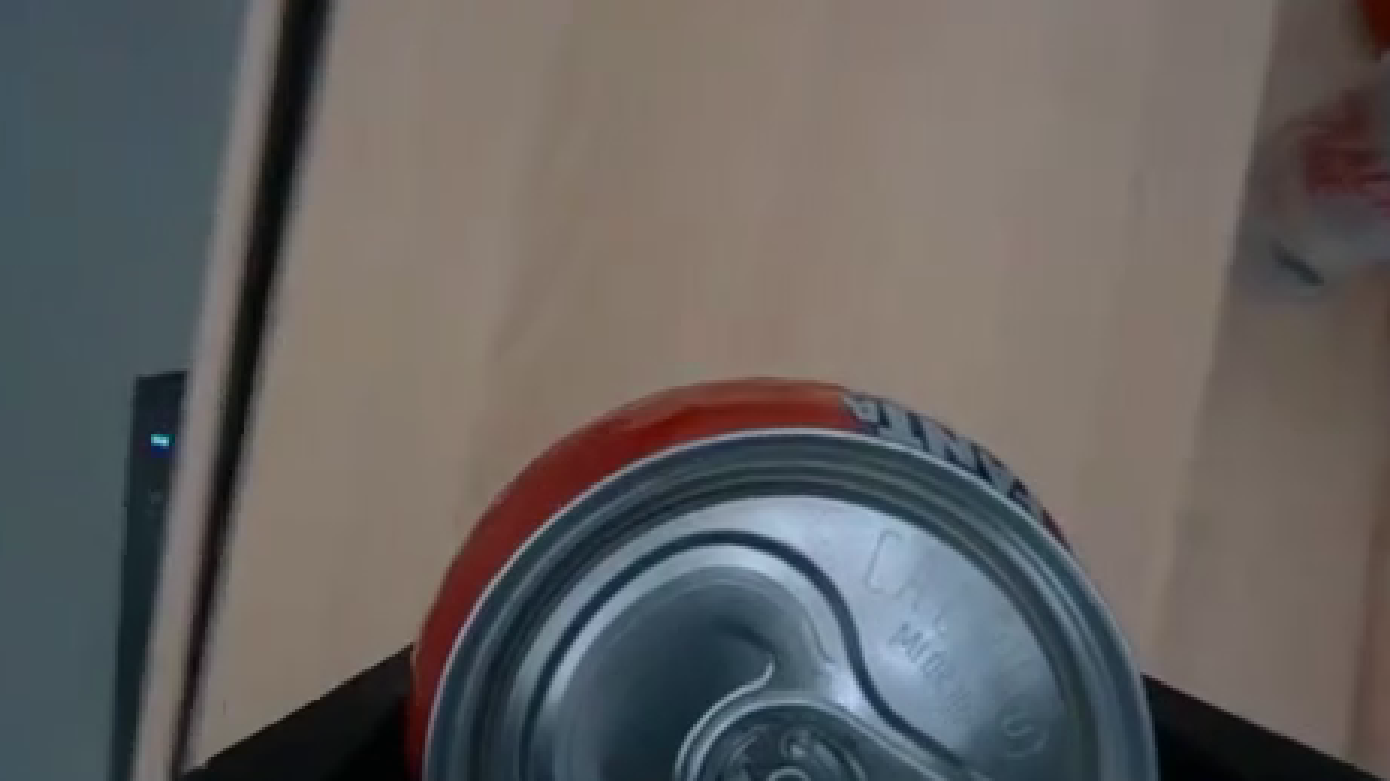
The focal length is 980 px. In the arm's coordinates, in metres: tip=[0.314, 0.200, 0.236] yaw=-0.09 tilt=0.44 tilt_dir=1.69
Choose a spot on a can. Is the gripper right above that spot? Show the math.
Can: pixel (782, 740)
Spot straight below the gripper: (754, 698)
Error right in the picture ≈ 0.003 m
Error up in the picture ≈ 0.000 m
Picture right, in the arm's axes = (cos(yaw), sin(yaw)) = (cos(-0.09), sin(-0.09)) = (0.996, -0.090)
Picture up, in the arm's axes = (-sin(yaw), cos(yaw)) = (0.090, 0.996)
Move = error right × picture right + error up × picture up = 0.003 × (0.996, -0.090) + 0.000 × (0.090, 0.996) = (0.003, 0.000) m
Target = tip + move = (0.314, 0.200) + (0.003, 0.000) = (0.317, 0.200) m
Length of the move = √(0.003² + 0.000²) = 0.003 m
Lined up (within 0.02 m)? 0.003 < 0.02, so yes
